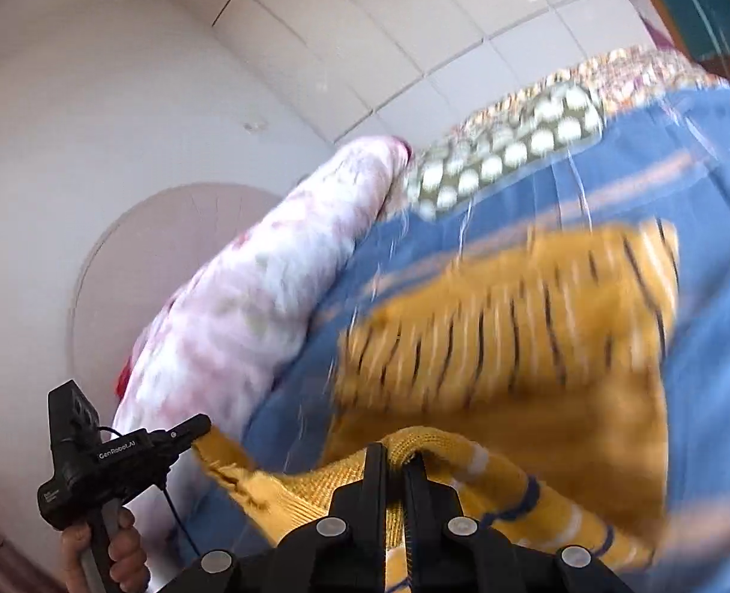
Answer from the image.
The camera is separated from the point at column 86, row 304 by 1.16m.
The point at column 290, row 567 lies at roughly 0.06m from the camera.
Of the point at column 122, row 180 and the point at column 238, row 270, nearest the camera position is the point at column 238, row 270.
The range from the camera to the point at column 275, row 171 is 2.03m.
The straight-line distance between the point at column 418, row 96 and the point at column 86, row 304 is 1.97m.
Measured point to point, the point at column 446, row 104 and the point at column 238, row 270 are 1.76m apart.
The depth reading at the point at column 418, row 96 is 1.93m.
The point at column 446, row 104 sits 1.91m from the camera.
